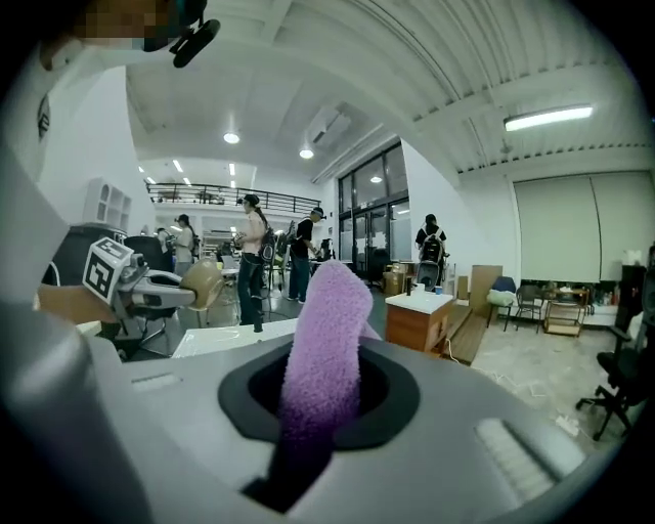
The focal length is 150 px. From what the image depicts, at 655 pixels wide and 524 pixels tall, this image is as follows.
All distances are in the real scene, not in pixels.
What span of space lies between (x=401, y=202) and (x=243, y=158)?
662.7 cm

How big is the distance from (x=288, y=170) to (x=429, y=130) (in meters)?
6.587

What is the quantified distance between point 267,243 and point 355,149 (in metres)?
5.262

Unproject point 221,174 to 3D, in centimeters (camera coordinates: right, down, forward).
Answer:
(-452.6, -371.6, 572.5)

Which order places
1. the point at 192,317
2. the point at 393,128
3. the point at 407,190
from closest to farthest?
1. the point at 393,128
2. the point at 192,317
3. the point at 407,190

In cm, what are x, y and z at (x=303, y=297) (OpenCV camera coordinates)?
(-36.4, 73.2, 280.2)

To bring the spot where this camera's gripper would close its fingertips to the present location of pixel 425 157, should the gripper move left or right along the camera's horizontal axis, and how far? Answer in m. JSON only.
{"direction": "right", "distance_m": 1.584}

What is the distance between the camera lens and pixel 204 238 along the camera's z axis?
5.342m

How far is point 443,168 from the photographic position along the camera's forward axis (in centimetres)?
210.0

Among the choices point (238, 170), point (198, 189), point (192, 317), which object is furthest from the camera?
point (238, 170)

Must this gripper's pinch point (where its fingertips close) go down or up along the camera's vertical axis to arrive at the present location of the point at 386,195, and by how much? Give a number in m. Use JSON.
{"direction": "up", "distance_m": 2.069}

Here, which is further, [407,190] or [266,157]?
[266,157]

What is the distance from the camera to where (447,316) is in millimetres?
1206

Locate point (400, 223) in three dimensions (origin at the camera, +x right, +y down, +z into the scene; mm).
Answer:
(2321, -1022, 4316)

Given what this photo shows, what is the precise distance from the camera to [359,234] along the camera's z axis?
582.4cm

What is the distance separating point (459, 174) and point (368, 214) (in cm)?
315.3

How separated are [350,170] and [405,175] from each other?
2.665 metres

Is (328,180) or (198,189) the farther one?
(328,180)

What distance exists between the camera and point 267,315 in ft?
7.189

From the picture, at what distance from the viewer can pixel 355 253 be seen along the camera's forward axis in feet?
19.667

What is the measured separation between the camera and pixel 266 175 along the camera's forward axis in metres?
6.351

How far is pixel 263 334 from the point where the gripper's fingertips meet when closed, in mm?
732

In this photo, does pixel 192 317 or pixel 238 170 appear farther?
pixel 238 170

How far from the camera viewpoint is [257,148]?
543.3cm

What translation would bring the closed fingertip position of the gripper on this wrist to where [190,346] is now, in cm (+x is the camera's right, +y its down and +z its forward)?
(-57.1, 33.6, 39.5)

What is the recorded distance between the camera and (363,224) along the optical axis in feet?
18.498

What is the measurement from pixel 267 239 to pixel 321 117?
15.610 ft
